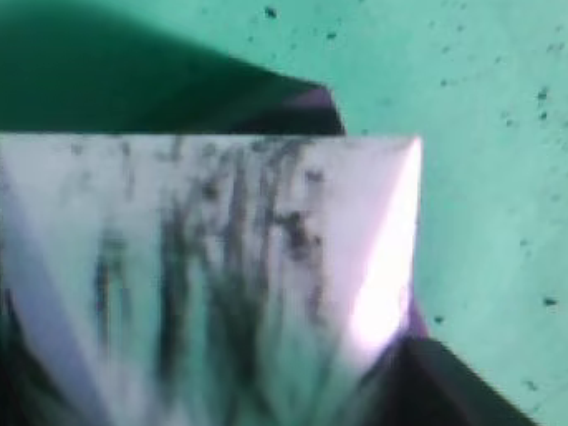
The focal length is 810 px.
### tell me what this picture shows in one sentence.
a blurry close-up of a shiny, pale piece with dark streaks on it, in front of a green surface dotted with dark specks.

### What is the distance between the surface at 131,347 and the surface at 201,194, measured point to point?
Around 2 centimeters, point to point.

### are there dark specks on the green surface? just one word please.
yes

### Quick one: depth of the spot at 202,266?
It's roughly 10 centimeters from the lens.

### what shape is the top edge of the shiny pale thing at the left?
it's a straight edge with a sharp corner at its right end.

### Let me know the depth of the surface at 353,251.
10 centimeters or so.

